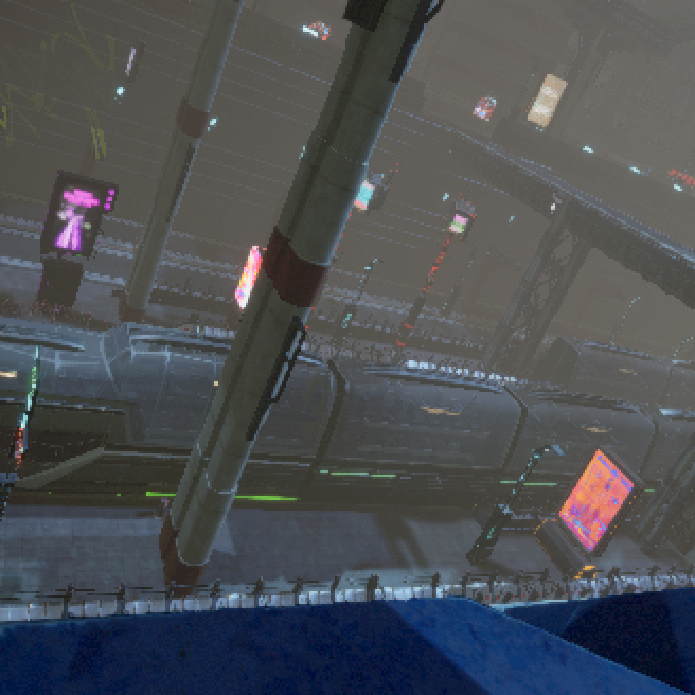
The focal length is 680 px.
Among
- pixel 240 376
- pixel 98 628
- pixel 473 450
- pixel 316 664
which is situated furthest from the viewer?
pixel 473 450

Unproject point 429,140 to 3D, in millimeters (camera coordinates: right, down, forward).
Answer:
(5729, -14493, 45715)

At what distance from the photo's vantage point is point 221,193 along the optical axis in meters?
42.7

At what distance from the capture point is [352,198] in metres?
14.6

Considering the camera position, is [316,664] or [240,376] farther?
[240,376]

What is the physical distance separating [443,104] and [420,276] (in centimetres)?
1614

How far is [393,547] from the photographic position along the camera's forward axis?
79.8ft

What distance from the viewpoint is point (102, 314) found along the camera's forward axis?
100 feet

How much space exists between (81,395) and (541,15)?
53721 mm

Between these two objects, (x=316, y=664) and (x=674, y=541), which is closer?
(x=316, y=664)

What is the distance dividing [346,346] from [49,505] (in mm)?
19793

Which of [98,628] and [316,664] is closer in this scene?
[98,628]

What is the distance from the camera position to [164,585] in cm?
1930

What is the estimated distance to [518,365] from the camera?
42.2 meters

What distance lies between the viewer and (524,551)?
88.8 feet

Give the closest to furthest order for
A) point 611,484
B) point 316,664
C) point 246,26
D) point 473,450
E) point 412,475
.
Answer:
point 316,664, point 412,475, point 473,450, point 611,484, point 246,26

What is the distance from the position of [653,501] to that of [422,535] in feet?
38.5

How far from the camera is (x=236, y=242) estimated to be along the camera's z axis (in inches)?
1771

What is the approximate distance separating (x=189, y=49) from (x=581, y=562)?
3259cm

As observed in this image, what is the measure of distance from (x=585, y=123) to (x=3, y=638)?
7183cm

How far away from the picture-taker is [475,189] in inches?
1939

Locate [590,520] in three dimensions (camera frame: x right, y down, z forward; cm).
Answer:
(1051, 728, 2965)

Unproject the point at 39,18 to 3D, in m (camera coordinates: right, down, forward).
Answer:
(-15.82, -17.08, 34.03)
